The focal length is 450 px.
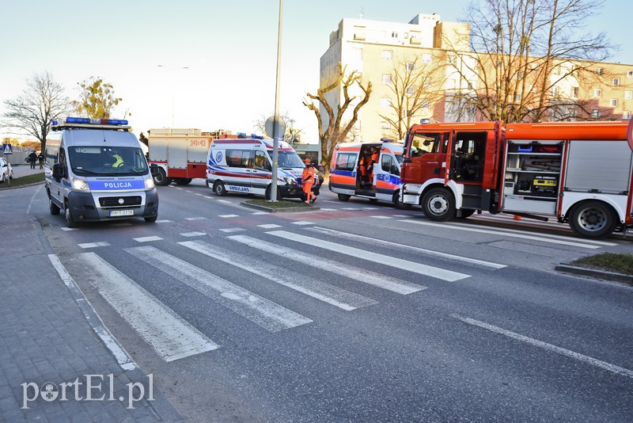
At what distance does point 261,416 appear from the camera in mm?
3293

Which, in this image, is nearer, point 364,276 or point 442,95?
point 364,276

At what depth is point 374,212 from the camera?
634 inches

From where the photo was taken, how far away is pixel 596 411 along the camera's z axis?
11.1ft

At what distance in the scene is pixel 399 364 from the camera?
13.4 feet

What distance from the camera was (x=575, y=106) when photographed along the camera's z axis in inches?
1007

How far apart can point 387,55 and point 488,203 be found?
49344mm

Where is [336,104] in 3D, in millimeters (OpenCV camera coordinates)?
(2629, -13969, 58906)

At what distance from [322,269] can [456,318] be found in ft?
8.84

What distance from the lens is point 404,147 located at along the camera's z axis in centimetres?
1516

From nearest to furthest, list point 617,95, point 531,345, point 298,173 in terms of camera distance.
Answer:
point 531,345
point 298,173
point 617,95

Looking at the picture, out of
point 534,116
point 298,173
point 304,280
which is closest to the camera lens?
point 304,280

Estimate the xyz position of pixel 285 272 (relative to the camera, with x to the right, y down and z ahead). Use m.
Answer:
(-0.50, 0.98, 7.23)

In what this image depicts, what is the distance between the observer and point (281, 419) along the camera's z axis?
3.25 m

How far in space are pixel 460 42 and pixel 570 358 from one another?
95.5ft

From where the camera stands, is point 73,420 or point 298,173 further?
point 298,173

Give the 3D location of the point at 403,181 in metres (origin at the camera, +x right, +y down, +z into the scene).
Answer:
(2.94, -1.00, 15.20)

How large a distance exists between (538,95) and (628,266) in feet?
75.9

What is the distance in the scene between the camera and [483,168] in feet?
43.3

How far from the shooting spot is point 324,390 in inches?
143

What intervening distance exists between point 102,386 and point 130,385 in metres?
0.21

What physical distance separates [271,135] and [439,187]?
6.10m

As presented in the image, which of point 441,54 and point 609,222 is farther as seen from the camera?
point 441,54
